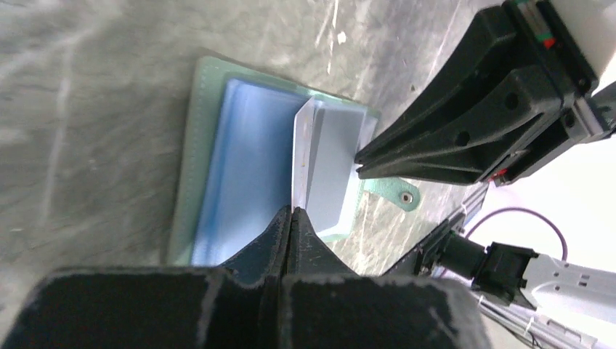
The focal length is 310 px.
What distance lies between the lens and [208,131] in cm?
13.8

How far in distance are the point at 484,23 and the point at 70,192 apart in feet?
0.611

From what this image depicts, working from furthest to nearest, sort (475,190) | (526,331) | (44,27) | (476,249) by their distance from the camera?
(526,331) > (475,190) > (476,249) > (44,27)

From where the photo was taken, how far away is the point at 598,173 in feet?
1.962

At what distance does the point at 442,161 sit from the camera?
0.645ft

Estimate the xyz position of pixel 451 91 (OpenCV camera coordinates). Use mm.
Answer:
(78, -46, 169)

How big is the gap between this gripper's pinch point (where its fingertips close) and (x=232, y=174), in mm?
35

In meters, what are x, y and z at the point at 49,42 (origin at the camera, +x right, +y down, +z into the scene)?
(-0.074, -0.039, 0.090)

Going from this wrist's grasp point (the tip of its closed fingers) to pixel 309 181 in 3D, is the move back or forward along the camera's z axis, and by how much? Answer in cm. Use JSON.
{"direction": "forward", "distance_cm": 5.1}

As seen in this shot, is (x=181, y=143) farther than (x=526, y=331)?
No

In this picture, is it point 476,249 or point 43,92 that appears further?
point 476,249

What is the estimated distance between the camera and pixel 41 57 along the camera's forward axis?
0.293ft

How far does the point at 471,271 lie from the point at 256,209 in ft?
1.480

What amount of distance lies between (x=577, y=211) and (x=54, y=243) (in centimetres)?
83.1

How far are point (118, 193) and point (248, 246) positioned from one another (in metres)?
0.061

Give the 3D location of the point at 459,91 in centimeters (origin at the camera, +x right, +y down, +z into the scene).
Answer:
(8.2, -4.6, 16.8)

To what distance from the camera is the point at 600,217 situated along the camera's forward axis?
0.610m

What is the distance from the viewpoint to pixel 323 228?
9.21 inches

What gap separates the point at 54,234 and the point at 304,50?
5.29 inches

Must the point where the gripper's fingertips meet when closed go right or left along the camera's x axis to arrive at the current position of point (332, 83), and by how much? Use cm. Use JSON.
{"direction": "right", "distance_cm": 2.1}

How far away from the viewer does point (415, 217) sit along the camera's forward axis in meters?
0.406

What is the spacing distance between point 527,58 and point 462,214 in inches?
20.38

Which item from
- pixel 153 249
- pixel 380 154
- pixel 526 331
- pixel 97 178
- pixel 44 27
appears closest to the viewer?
pixel 44 27

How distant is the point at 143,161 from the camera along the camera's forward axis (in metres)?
0.122

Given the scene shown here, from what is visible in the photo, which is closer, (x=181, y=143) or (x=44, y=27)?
(x=44, y=27)

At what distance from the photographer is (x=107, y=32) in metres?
0.099

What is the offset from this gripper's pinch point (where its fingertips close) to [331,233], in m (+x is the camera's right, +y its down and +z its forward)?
(0.025, 0.027, 0.096)
